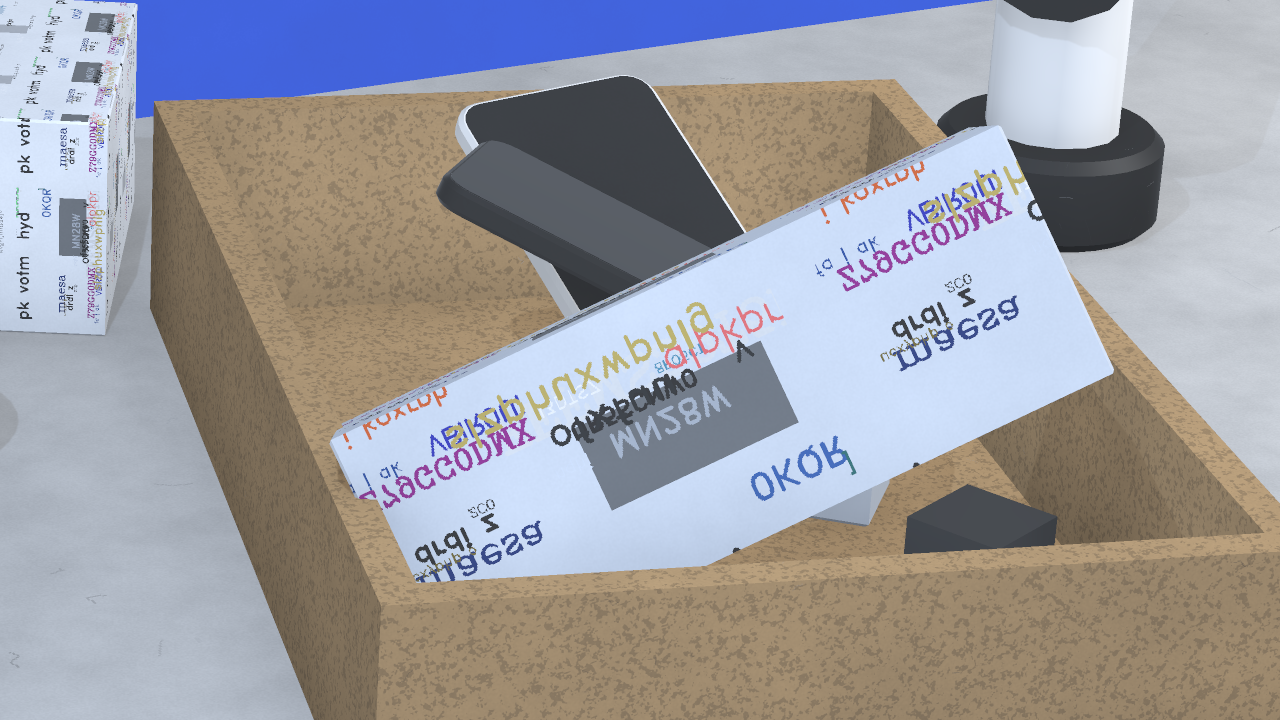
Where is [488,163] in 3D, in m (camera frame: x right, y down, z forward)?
(-0.046, -0.060, 1.326)

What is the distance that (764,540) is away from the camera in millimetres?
1326

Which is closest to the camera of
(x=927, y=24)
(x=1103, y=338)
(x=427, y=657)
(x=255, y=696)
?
(x=427, y=657)

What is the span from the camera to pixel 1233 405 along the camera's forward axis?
1453mm

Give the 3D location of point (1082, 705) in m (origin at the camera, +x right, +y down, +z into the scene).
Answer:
(0.120, 0.094, 1.175)

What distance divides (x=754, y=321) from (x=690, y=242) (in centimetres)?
18.3

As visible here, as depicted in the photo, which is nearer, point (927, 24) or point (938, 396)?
point (938, 396)

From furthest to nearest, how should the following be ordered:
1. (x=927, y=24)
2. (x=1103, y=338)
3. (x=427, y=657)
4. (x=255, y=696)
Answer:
1. (x=927, y=24)
2. (x=1103, y=338)
3. (x=255, y=696)
4. (x=427, y=657)

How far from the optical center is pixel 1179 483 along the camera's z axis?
1.240m

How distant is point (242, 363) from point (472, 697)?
0.206 meters

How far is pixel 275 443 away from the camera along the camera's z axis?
1248 mm

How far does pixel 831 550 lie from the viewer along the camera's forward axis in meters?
1.323

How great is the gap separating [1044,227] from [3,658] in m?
0.320

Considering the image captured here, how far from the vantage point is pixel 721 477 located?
3.836 feet

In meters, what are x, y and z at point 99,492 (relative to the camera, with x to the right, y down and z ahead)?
(-0.167, 0.041, 1.336)

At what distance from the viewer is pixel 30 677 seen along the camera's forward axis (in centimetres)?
122.1

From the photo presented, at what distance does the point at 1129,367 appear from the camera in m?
1.283

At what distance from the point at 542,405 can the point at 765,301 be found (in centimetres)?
6.6

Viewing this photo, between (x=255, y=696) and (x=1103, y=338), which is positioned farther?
(x=1103, y=338)

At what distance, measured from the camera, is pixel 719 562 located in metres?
1.310

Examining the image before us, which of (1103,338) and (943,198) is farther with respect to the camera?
(1103,338)

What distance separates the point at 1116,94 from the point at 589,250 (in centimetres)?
34.9

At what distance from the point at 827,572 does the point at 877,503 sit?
0.685ft
